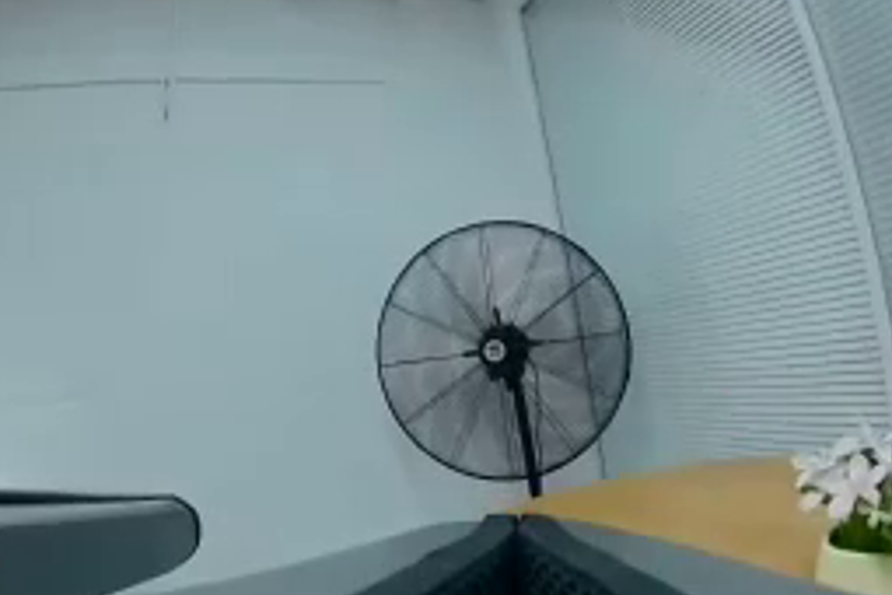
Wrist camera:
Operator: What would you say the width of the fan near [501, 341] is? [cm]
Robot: 78.9 centimetres.
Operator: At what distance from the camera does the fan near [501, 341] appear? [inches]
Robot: 62.6 inches.
